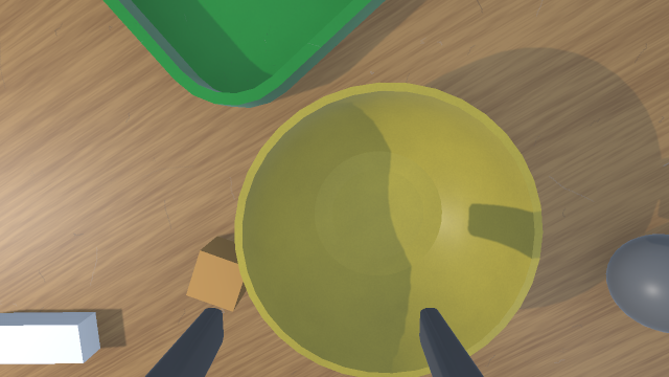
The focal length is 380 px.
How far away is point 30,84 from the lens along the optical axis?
0.189 meters

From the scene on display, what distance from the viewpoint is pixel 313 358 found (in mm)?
155

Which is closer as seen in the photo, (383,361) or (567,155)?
(383,361)

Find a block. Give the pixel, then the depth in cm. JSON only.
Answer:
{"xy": [217, 275], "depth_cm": 17.7}

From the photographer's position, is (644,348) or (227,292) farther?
(644,348)

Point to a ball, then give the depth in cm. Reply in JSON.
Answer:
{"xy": [642, 280], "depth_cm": 16.1}

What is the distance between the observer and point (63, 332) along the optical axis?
19.5 cm

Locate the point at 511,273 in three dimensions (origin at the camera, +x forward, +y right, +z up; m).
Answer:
(0.155, 0.072, -0.034)

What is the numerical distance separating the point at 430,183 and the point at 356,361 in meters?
0.087

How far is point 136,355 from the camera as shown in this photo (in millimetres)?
211

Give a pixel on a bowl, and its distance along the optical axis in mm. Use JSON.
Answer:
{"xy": [387, 227], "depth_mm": 190}

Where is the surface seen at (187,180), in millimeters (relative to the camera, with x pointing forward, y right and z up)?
(194, -75, 4)

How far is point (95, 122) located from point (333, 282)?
0.143 metres

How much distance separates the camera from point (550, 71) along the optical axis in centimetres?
17.9

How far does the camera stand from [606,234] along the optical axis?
0.625 ft

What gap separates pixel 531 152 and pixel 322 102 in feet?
0.365

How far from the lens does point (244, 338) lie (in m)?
0.207

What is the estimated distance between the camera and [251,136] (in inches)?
7.46

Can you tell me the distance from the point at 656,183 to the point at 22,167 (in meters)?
0.317

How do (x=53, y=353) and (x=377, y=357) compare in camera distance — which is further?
(x=53, y=353)
